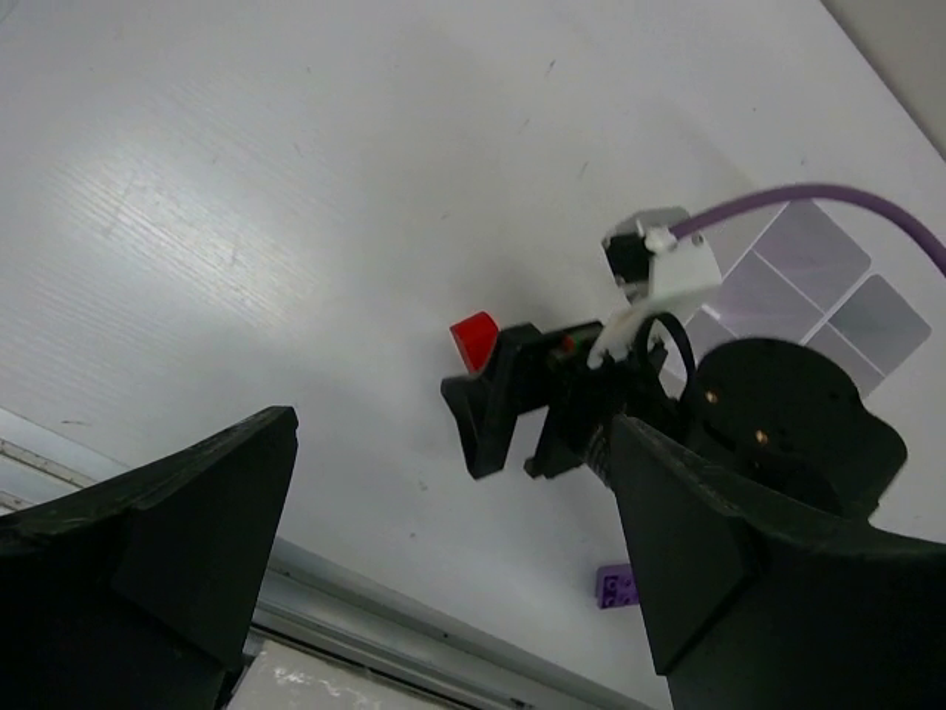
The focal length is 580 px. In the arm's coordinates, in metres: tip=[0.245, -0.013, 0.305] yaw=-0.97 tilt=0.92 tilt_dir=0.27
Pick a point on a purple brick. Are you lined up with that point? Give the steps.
Purple brick: pixel (615, 590)
Where the gripper would land if lowered vertically: (306, 368)
Offset right in the picture ≈ 0.263 m
Offset up in the picture ≈ -0.200 m
Picture right, in the arm's axes = (cos(yaw), sin(yaw)) = (cos(-0.97), sin(-0.97)) = (0.565, -0.825)
Picture up, in the arm's axes = (-sin(yaw), cos(yaw)) = (0.825, 0.565)
Move = offset right · picture right + offset up · picture up = 0.263 · (0.565, -0.825) + (-0.200) · (0.825, 0.565) = (-0.016, -0.330) m
Target = tip + move = (0.245, -0.013) + (-0.016, -0.330) = (0.229, -0.343) m
Length of the move = √((-0.016)² + (-0.330)²) = 0.330 m
Lined up (within 0.02 m)? 0.330 ≥ 0.02, so no
